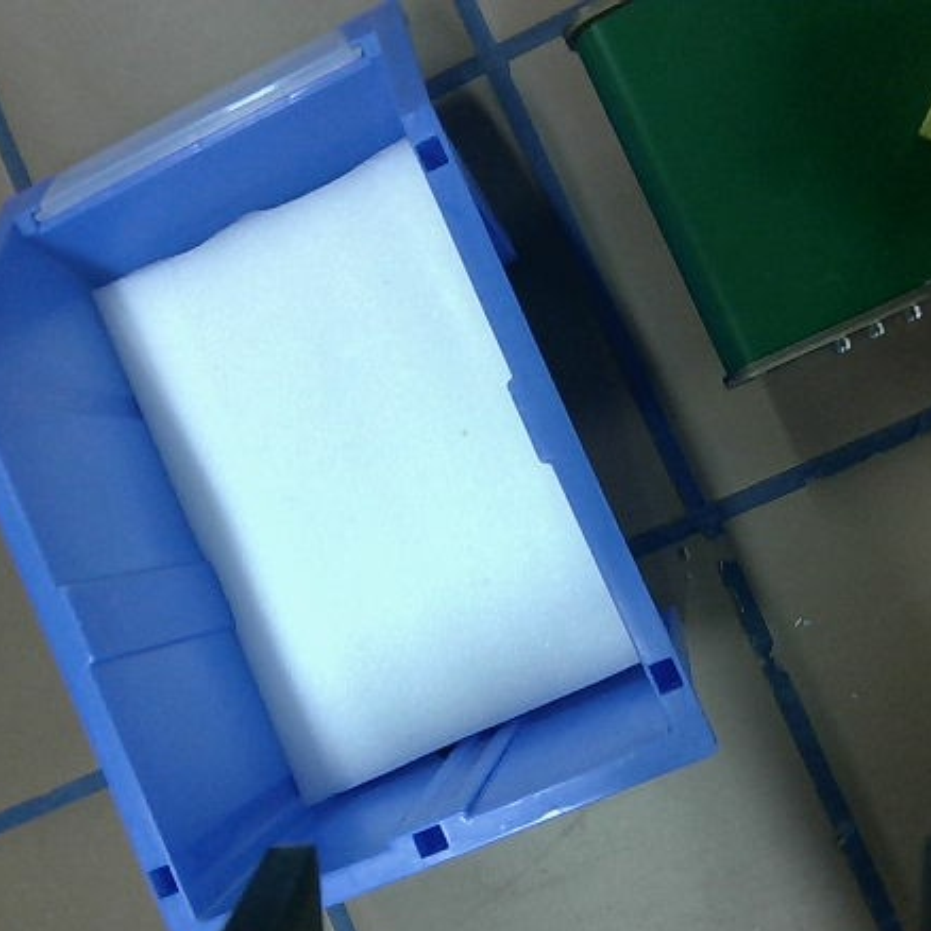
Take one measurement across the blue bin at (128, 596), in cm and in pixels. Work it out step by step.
Real size ≈ 19.9 cm
Opposite edges: (35, 604), (549, 378)
Apparent size = sqrt((549 - 35)^2 + (604 - 378)^2) = 561 px
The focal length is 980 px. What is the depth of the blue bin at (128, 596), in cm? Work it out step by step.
Distance from the camera = focal length * real size / apparent size = 980 * 19.9 / 561 = 34.8 cm
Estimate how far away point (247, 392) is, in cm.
44.9
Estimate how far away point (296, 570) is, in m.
0.448
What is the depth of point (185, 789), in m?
0.371
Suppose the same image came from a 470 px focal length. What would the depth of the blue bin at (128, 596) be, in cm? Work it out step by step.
Distance from the camera = focal length * real size / apparent size = 470 * 19.9 / 561 = 16.7 cm
